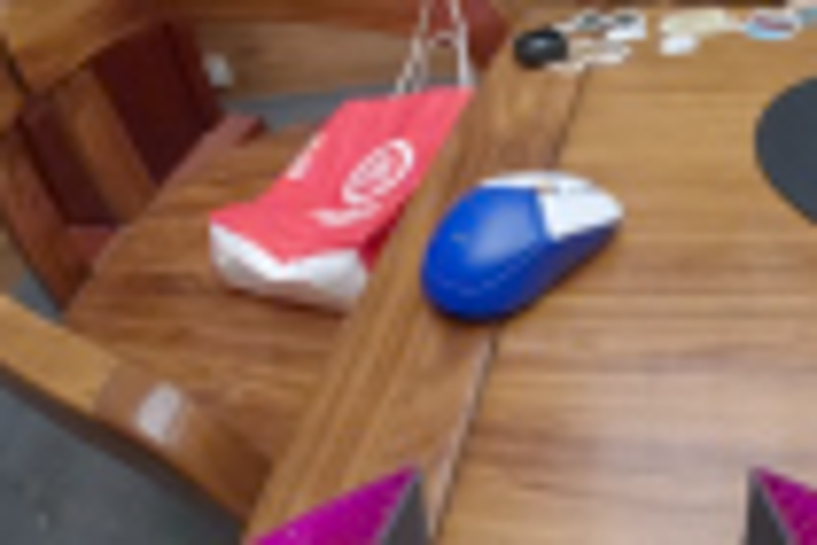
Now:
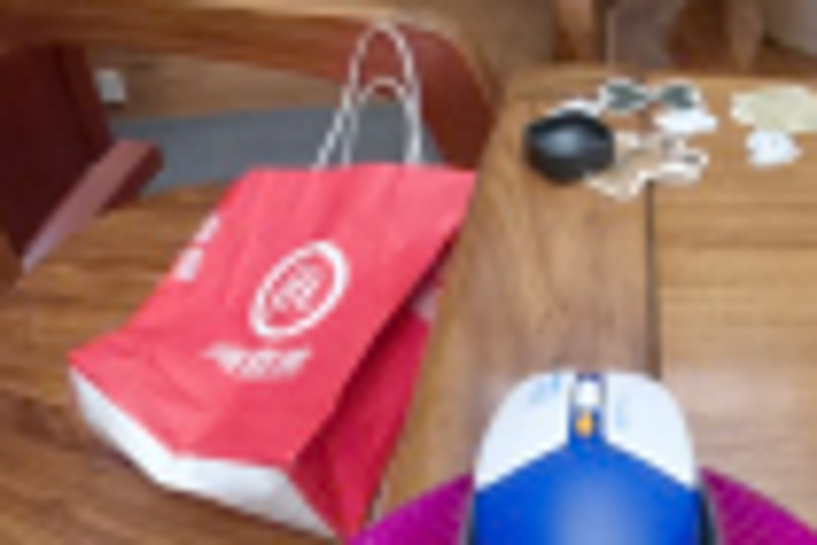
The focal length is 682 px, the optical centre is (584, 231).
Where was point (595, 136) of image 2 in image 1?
[556, 40]
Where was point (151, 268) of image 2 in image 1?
[267, 175]
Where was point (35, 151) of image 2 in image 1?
[153, 122]
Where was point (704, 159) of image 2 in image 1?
[627, 51]
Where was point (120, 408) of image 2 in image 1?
[247, 240]
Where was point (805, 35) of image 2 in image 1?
out of view
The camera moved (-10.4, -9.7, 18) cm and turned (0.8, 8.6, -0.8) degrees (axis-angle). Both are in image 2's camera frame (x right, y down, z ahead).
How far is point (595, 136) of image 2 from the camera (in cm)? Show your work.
Same point in image 1: (556, 40)
Lens distortion: small
Corrected for the turn = (556, 40) rotated by (-0.8, -8.6, 0.8) degrees = (455, 46)
Parallax in x = 455 - 595 = -140 px
Pixels from centre = 455 - 584 = -129 px
Depth = (focal length * move right - pixels from centre * move ahead) / parallax = (682 * (-10.4) - (-129) * 18) / (-140) = (-7092.8 - (-2322)) / (-140) = -4770.8 / (-140) = 34.1 cm
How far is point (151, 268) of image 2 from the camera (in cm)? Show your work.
Same point in image 1: (267, 175)
Lens distortion: too large to triangulate
Estimated depth ~ 54.8 cm
